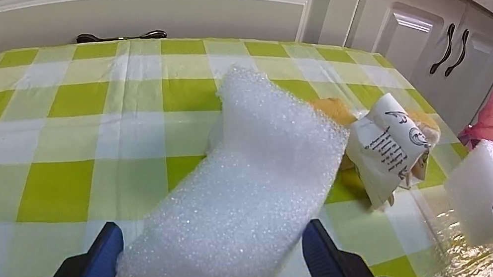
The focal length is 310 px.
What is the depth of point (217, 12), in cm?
40.5
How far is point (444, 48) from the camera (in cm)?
50.2
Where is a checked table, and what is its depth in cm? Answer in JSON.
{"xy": [16, 180], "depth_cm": 20.5}
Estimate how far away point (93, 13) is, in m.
0.37
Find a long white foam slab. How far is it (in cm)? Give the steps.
Position in the image: (240, 200)
Opposite edges: (180, 182), (294, 246)
Span in the image = sqrt((294 - 180)**2 + (246 - 182)**2) = 131 px
Real span ~ 5.2 cm
Depth = focal length * real span / span in the image = 310 * 5.2 / 131 = 12.3 cm
